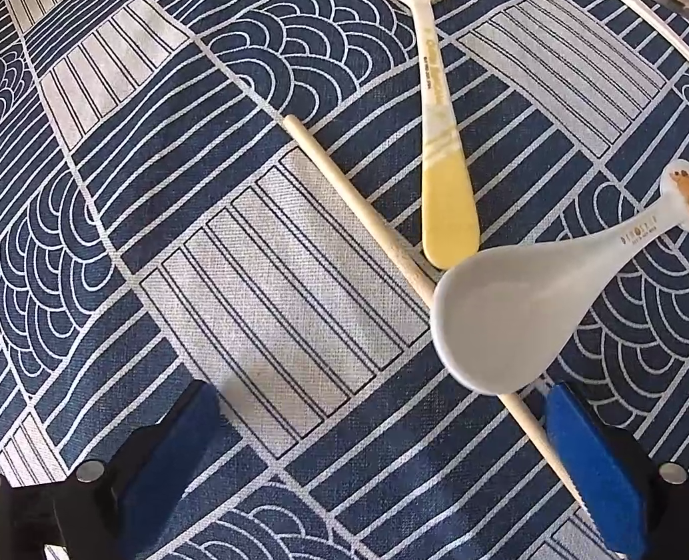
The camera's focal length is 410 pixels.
Between the white spoon at <504, 322> and the chopstick at <353, 203>, the one lying at greater depth is the chopstick.
In camera coordinates, the spot at pixel <350, 307> has a depth of 12.0 cm.
In the comparison between the spot at pixel <600, 398> and the spot at pixel <190, 195>, the closer to the camera is the spot at pixel <600, 398>.
From where the picture was taken, the spot at pixel <39, 288> is about 13.2 cm away.
In camera coordinates, the spot at pixel <274, 135> has a depth of 13.4 cm.
Seen from the camera, the spot at pixel <148, 445> lies at a depth of 7.8 cm.
The depth of the spot at pixel <560, 161> is 12.4 cm.
Straight-line distance, the spot at pixel <190, 195> to the chopstick at <353, 203>: 5.6 cm.
